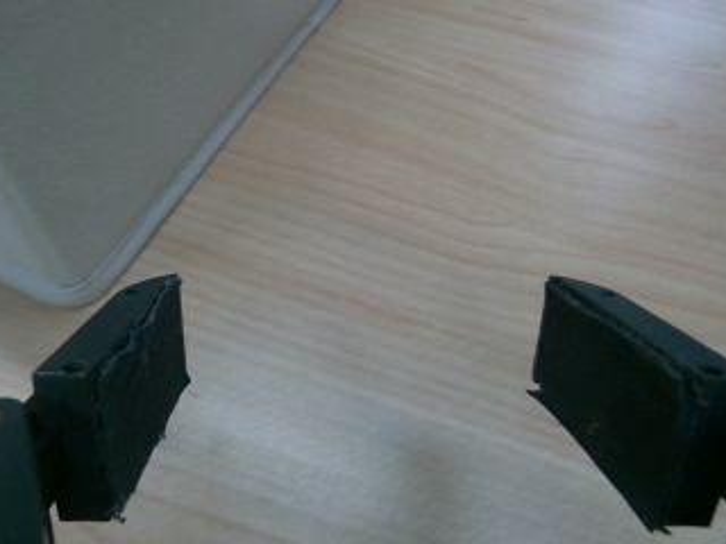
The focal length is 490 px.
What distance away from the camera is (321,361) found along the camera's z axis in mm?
177

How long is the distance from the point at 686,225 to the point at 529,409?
0.12 metres

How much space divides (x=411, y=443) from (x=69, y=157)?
14.4 centimetres

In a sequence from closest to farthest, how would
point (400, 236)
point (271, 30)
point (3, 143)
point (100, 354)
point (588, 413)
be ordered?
point (100, 354) → point (588, 413) → point (3, 143) → point (400, 236) → point (271, 30)

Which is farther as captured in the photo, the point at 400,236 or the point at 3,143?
the point at 400,236

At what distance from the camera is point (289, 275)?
19.4 cm

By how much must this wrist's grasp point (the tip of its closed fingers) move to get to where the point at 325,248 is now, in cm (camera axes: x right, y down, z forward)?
(-1.4, -1.6, 9.1)

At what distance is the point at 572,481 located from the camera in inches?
6.47

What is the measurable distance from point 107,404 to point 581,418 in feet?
0.26

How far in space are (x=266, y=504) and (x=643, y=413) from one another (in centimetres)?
11.3

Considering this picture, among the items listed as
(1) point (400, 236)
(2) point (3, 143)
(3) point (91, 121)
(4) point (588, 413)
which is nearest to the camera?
(4) point (588, 413)

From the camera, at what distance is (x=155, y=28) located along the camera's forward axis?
0.530ft

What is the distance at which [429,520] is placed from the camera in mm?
153

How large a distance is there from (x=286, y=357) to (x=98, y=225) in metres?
0.08

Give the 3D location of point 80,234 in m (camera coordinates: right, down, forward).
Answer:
(-0.099, -0.013, 0.163)

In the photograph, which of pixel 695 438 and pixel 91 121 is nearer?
pixel 695 438

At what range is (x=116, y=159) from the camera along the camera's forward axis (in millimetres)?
167

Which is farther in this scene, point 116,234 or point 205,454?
point 116,234

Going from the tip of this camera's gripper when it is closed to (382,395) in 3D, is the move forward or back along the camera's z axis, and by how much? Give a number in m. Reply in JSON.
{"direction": "forward", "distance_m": 0.060}

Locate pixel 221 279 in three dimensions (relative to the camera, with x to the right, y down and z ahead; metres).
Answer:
(-0.056, 0.003, 0.190)

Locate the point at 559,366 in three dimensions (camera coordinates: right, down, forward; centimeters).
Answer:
(3.7, 1.8, 9.7)

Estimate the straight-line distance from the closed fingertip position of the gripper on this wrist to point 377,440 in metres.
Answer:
0.07

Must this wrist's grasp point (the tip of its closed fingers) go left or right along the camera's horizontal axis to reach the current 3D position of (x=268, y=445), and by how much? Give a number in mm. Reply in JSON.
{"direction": "left", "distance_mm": 29}

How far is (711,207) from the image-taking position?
0.24m

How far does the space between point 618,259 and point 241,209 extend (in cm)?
15.9

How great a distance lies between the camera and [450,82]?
0.886 feet

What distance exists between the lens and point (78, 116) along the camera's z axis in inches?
5.68
